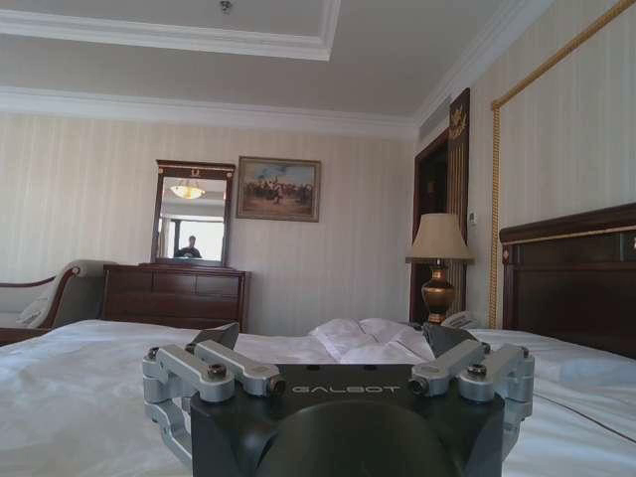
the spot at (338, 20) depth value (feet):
8
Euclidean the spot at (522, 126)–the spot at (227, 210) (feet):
8
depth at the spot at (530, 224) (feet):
6
